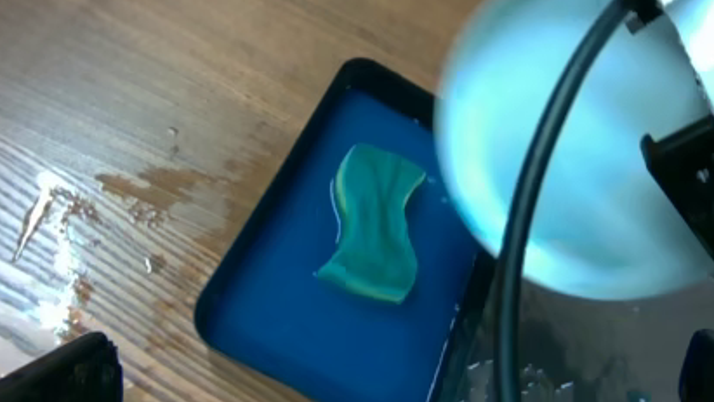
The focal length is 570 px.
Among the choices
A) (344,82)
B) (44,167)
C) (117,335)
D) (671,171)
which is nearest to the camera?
(671,171)

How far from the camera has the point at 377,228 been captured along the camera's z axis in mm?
434

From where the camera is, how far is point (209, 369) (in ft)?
1.29

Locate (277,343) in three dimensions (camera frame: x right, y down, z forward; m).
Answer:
(-0.055, 0.099, 0.408)

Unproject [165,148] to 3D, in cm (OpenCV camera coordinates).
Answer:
(-14.6, -4.1, 44.5)

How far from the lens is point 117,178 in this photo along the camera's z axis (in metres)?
0.43

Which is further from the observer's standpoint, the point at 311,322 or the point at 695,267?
the point at 311,322

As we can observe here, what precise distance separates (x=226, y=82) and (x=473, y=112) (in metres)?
0.26

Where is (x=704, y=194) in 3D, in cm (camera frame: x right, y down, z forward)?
(11.4, -0.2, 17.6)

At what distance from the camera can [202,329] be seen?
1.278ft

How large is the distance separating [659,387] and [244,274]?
14.46 inches

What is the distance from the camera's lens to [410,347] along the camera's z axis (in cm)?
43.3

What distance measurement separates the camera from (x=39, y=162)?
1.363ft

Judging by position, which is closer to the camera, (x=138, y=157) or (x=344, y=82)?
(x=138, y=157)

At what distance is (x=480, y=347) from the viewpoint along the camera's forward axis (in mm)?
450

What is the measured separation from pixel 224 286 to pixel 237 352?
4.6 cm

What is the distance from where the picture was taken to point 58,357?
0.09 m

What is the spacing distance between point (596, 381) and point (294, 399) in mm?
252

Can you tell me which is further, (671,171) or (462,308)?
(462,308)

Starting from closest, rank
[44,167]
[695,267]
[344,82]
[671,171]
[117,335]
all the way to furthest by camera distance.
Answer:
1. [671,171]
2. [695,267]
3. [117,335]
4. [44,167]
5. [344,82]

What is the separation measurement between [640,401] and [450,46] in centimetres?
37.6

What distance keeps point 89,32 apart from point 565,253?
0.41 metres

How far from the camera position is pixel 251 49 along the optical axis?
504 mm
